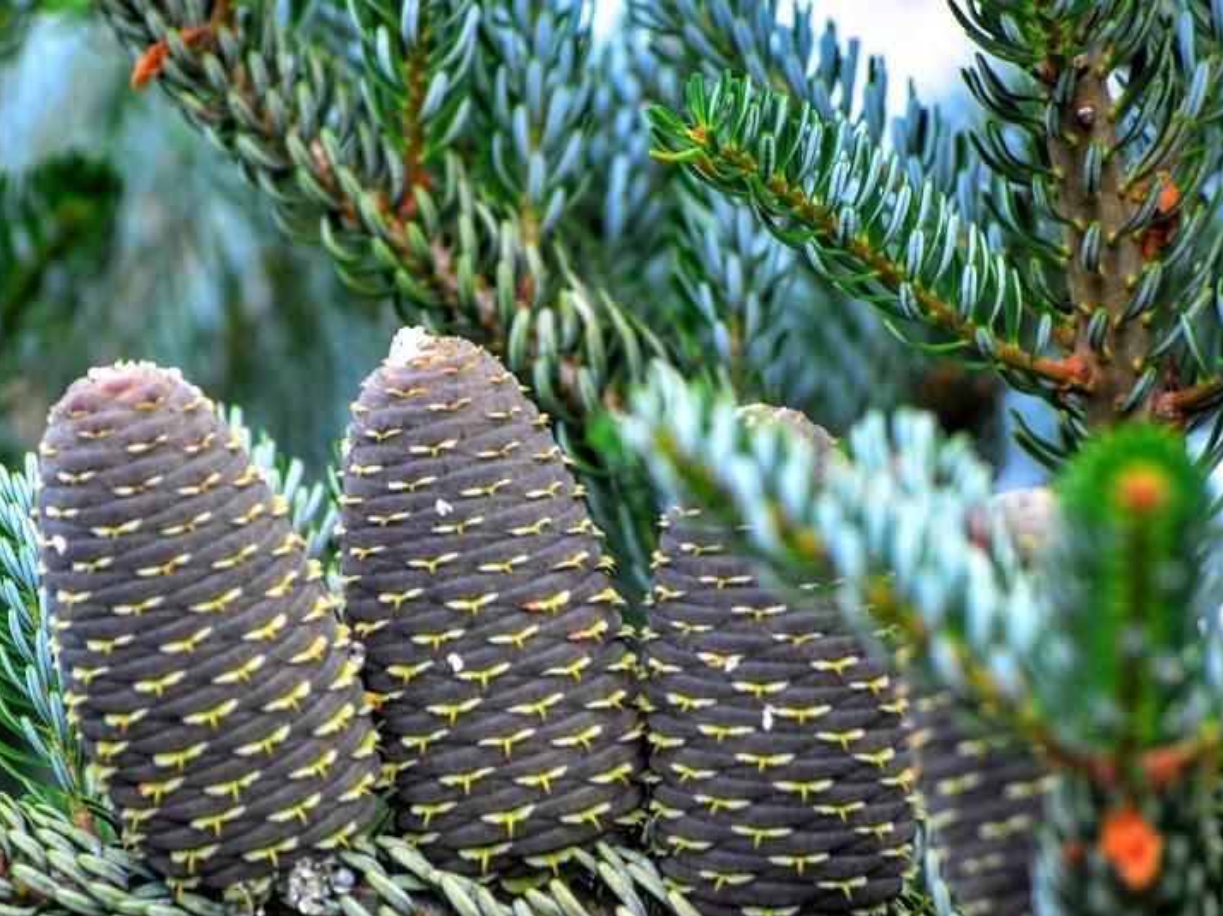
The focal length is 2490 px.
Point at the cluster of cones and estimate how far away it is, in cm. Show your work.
Pixel: (456, 663)
Endpoints: (45, 538), (965, 824)
Size in pixels = √((965 - 45)² + (824 - 538)²) = 963 px
Real size ≈ 10.4 cm
Depth = focal length · real size / size in pixels = 2490 · 10.4 / 963 = 26.9 cm
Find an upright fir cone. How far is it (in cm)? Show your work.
Pixel: (483, 617)
Endpoints: (415, 329), (535, 867)
Size in pixels = √((535 - 415)² + (867 - 329)²) = 551 px
Real size ≈ 6.1 cm
Depth = focal length · real size / size in pixels = 2490 · 6.1 / 551 = 27.6 cm
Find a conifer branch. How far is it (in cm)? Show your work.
Pixel: (862, 225)
Endpoints: (689, 96), (1081, 386)
Size in pixels = √((1081 - 689)² + (386 - 96)²) = 488 px
Real size ≈ 5.6 cm
Depth = focal length · real size / size in pixels = 2490 · 5.6 / 488 = 28.6 cm
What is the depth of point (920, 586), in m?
0.21
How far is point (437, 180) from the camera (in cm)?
33.5
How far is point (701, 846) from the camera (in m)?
0.27
